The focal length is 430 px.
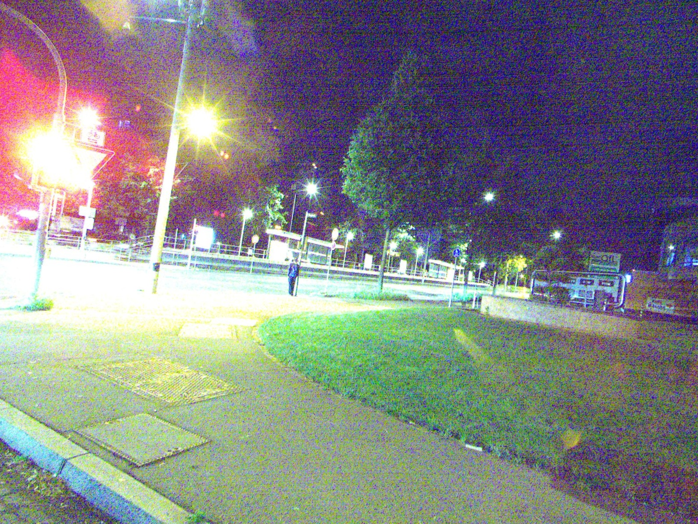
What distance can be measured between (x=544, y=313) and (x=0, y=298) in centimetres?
1167

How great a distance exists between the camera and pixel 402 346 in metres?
6.47

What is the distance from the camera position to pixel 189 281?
21021 mm

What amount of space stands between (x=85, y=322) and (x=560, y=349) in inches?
309

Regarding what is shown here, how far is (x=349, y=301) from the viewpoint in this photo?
64.1 ft

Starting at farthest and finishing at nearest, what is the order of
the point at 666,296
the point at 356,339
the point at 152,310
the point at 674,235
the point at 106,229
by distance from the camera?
1. the point at 106,229
2. the point at 666,296
3. the point at 674,235
4. the point at 152,310
5. the point at 356,339

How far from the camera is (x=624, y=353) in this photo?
594 centimetres

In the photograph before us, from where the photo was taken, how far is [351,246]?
7293 cm

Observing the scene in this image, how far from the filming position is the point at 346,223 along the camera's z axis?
234 feet

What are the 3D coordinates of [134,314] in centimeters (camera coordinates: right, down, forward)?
(-453, 108, 937)

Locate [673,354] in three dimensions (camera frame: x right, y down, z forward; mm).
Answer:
(4846, 1322, 6136)

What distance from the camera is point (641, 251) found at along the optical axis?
55.7m

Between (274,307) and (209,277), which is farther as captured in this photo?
(209,277)

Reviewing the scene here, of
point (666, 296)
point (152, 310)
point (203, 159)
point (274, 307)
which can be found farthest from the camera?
point (203, 159)

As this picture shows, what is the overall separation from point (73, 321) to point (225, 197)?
4934cm

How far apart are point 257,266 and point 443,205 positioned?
24844 mm

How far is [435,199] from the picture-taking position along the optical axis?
77.0ft

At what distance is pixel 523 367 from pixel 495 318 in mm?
2675

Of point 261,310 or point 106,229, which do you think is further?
point 106,229

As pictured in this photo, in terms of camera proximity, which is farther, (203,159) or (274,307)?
(203,159)

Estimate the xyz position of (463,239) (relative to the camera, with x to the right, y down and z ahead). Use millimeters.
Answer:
(10123, -1959, 37655)

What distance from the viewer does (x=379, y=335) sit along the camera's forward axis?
7.14m

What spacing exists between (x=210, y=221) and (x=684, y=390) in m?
75.2
